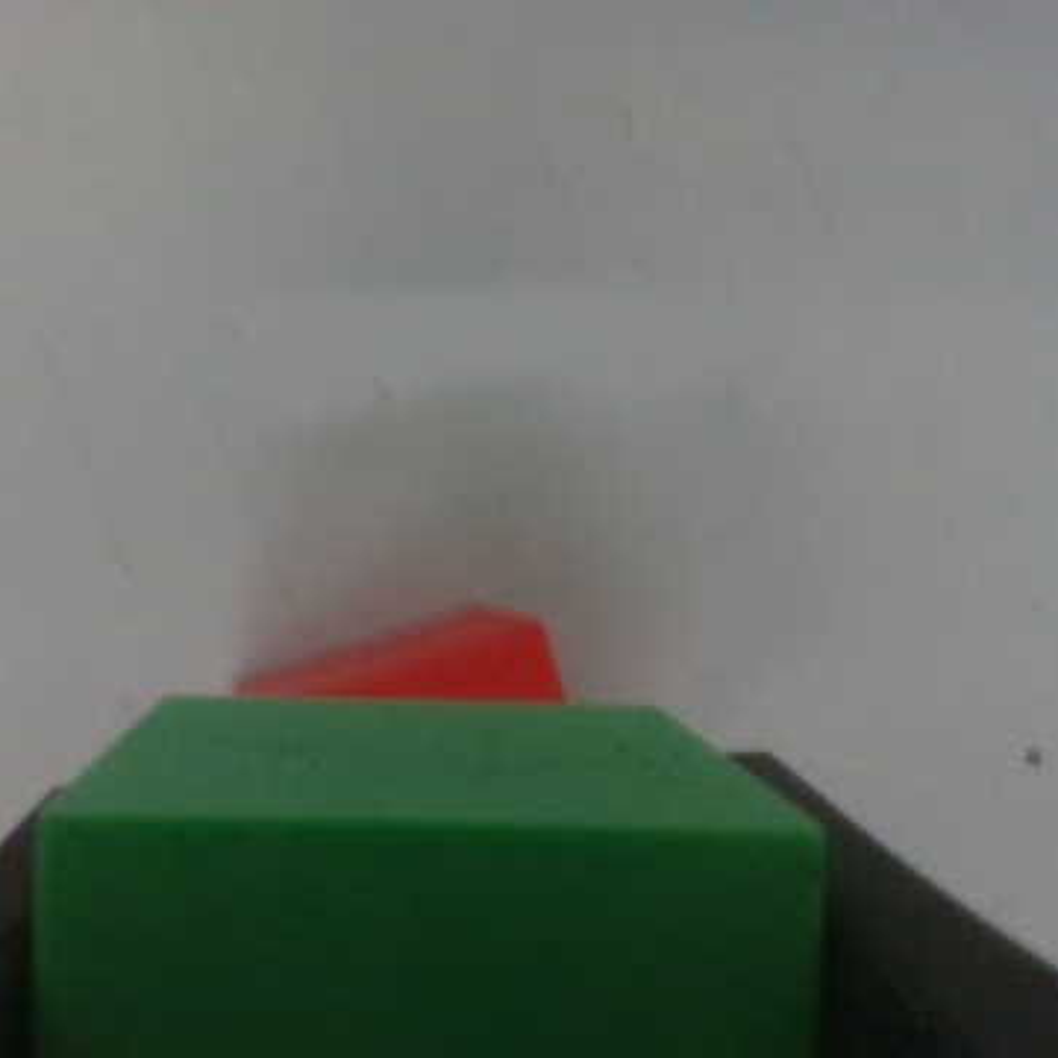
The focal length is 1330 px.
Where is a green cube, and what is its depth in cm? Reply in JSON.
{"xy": [395, 880], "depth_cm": 10.0}
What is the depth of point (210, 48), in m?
0.26
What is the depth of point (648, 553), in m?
0.27
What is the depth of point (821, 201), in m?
0.28
